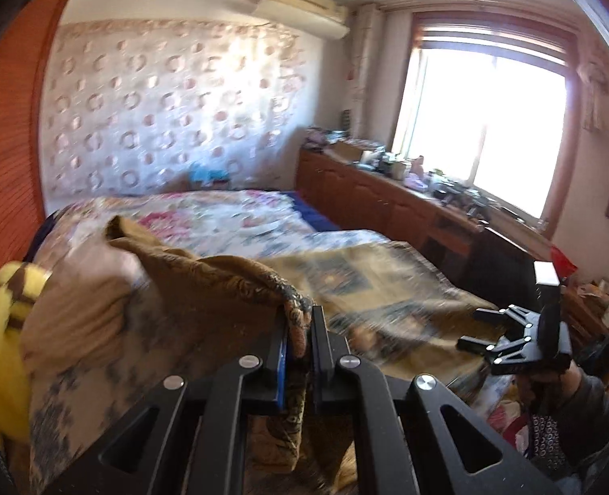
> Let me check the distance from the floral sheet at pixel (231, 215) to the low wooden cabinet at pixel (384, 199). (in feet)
3.3 feet.
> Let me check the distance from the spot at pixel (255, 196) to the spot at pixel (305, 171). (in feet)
3.2 feet.
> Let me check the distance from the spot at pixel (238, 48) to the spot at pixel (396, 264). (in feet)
6.8 feet.
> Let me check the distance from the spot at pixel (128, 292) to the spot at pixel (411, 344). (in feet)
1.2 feet.
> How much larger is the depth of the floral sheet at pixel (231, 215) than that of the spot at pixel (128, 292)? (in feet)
3.1 feet.
